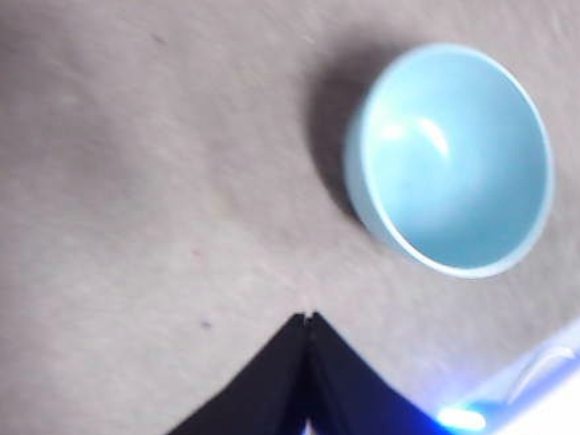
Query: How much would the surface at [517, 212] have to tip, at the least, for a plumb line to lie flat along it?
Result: 25 degrees
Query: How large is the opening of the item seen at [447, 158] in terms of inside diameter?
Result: 4.5 inches
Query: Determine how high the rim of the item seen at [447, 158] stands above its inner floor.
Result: 2.0 inches
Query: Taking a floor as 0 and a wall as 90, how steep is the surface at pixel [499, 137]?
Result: 62 degrees
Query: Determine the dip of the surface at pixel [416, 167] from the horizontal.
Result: 8 degrees
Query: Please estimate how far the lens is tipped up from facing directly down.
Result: 24 degrees
